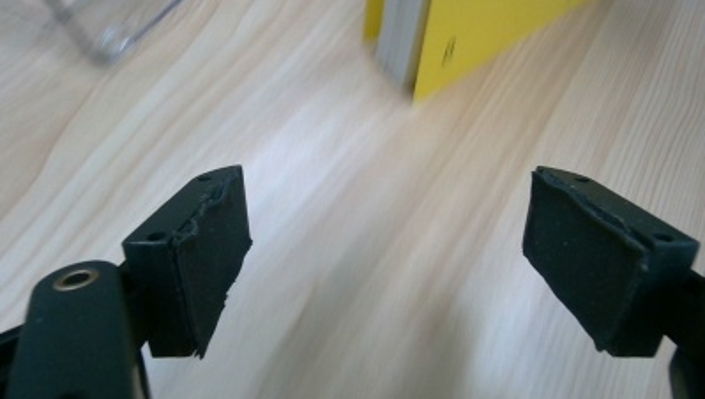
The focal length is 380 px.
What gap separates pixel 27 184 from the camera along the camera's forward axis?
149mm

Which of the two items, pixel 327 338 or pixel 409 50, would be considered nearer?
pixel 327 338

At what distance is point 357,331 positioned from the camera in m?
0.124

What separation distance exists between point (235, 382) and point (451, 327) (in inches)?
2.73

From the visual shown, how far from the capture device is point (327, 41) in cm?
19.1

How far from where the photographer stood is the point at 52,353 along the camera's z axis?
0.167 feet

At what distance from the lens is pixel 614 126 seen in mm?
166

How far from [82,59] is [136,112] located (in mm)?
47

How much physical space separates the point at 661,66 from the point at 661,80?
11 millimetres

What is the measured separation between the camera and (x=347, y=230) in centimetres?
14.1

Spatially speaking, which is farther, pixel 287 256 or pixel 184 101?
pixel 184 101

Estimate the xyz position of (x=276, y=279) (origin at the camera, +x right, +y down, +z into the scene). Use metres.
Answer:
(-0.026, 0.027, 0.132)

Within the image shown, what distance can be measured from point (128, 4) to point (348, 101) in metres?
0.133

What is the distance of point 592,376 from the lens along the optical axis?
0.116 m

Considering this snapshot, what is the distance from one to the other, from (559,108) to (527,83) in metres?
0.019

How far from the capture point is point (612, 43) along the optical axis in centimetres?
19.2

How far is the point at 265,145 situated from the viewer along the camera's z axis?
159 millimetres

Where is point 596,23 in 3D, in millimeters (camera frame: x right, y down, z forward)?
(130, -94, 200)

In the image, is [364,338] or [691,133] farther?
[691,133]

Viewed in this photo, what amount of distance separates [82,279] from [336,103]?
125 mm

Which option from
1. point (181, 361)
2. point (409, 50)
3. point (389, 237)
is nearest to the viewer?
point (181, 361)

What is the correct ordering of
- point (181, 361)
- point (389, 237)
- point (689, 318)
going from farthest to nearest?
1. point (389, 237)
2. point (181, 361)
3. point (689, 318)

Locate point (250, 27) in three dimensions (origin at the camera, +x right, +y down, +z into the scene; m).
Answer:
(-0.052, -0.088, 0.196)
